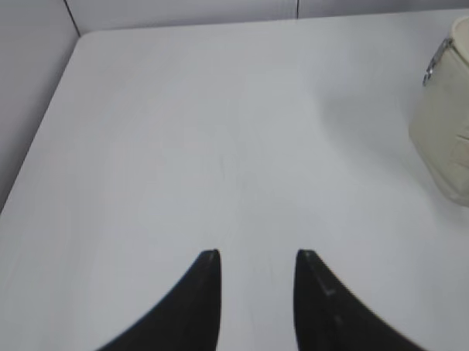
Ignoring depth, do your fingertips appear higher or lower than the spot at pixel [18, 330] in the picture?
In the picture, the fingertips appear higher than the spot at pixel [18, 330].
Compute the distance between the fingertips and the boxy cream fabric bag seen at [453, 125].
My estimate: 0.320 meters.
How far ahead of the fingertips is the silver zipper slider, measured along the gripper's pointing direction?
The silver zipper slider is 0.285 meters ahead.
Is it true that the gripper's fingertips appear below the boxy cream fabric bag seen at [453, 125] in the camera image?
Yes.
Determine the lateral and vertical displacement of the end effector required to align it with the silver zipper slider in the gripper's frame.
Move the gripper 0.184 meters right and 0.061 meters up.
